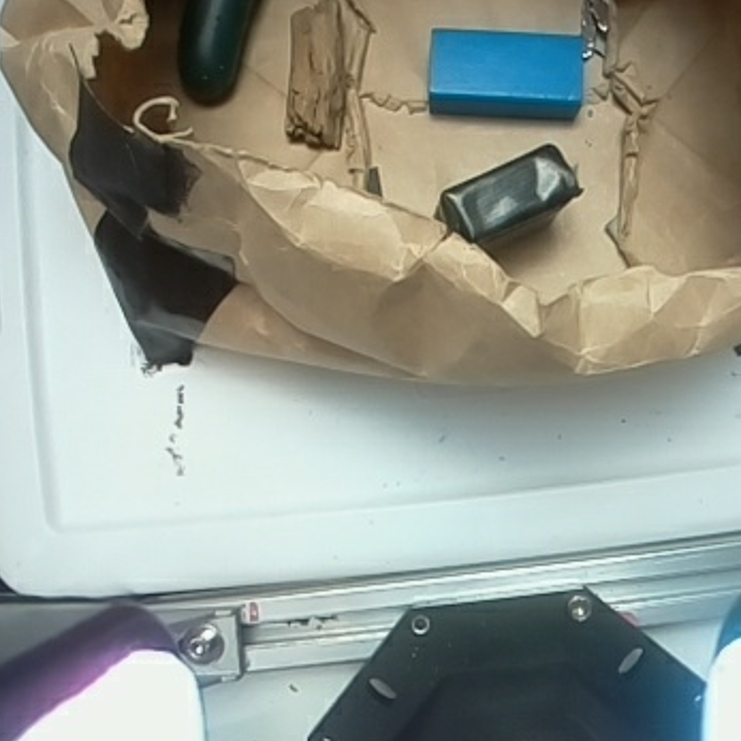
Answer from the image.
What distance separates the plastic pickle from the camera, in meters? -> around 0.276 m
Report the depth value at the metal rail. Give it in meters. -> around 0.283 m
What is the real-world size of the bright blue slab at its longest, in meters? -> around 0.062 m
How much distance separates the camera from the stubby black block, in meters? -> around 0.253 m
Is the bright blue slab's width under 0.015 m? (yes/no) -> no
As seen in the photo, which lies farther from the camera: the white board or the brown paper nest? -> the white board
